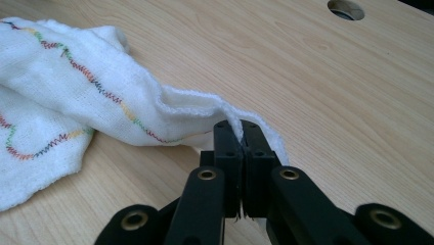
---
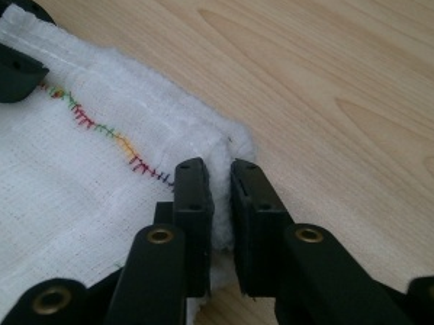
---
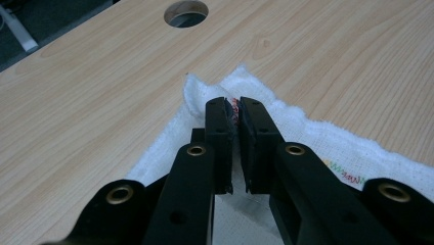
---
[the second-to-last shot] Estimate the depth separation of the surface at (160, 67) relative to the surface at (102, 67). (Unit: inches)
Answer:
Relative to the surface at (102, 67), the surface at (160, 67) is further back by 1.1 inches.
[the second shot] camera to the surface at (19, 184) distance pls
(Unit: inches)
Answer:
The picture puts the surface at (19, 184) at a depth of 3.6 inches.
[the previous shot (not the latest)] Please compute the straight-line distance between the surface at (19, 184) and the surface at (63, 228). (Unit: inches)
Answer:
The segment joining the surface at (19, 184) and the surface at (63, 228) has a length of 0.8 inches.
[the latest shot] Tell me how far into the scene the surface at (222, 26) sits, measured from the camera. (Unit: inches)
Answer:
Along the camera's viewing axis, the surface at (222, 26) is 8.9 inches out.
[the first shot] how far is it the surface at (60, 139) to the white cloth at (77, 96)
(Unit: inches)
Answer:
distance from the surface at (60, 139) to the white cloth at (77, 96) is roughly 1.2 inches
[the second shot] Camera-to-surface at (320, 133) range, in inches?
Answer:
The camera's distance to the surface at (320, 133) comes out to 5.0 inches.
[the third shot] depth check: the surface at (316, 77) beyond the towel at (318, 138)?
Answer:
yes
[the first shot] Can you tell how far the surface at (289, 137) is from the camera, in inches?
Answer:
Looking through the camera, the surface at (289, 137) is about 7.1 inches away.
